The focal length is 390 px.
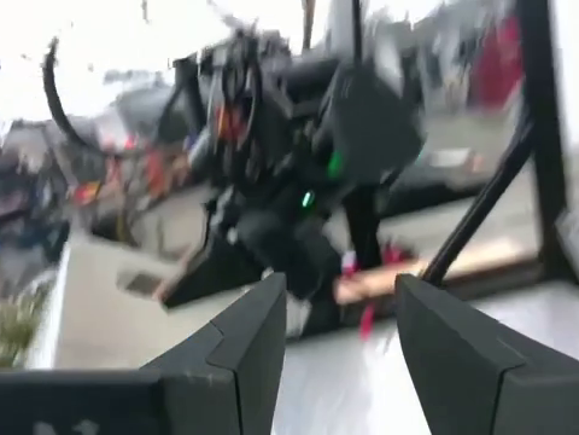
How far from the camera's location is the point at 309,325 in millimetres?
619

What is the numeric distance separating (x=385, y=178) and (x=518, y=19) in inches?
13.69

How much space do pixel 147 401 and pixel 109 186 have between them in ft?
14.415

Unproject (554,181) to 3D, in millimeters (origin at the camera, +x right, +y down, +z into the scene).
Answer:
(357, -48, 507)

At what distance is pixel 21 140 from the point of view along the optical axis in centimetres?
369.4

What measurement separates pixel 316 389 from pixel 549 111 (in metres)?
0.473

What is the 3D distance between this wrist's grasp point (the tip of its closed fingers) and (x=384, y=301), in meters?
0.544

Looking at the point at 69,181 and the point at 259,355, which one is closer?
the point at 259,355

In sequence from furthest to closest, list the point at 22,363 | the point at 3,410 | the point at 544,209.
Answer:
the point at 544,209 → the point at 22,363 → the point at 3,410

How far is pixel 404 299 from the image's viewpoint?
0.094m

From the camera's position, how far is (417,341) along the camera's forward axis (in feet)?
0.285

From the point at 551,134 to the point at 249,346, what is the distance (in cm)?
56.6

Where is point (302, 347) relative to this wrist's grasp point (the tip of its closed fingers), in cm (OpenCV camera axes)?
(0.6, 18.8, 51.4)

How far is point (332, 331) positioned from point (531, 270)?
32.0 cm

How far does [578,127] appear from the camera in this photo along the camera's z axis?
10.603 ft

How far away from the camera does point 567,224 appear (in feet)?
1.672

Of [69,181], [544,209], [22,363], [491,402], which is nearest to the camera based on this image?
[491,402]

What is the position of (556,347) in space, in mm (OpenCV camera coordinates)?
(324, 157, 454)

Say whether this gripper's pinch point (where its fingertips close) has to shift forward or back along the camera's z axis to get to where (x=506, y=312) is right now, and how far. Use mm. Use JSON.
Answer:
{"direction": "forward", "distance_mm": 428}

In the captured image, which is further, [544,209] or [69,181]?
[69,181]

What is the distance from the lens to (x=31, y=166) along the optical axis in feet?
12.225

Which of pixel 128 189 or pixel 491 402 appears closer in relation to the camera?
pixel 491 402

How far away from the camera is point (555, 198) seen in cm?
51.2

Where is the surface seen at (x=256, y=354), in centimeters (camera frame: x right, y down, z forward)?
(-0.6, 2.4, 6.8)

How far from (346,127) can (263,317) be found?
0.712 feet

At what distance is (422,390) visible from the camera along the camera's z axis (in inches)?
3.34

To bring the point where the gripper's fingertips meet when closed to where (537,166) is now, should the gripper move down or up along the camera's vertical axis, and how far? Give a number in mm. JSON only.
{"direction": "up", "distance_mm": 89}
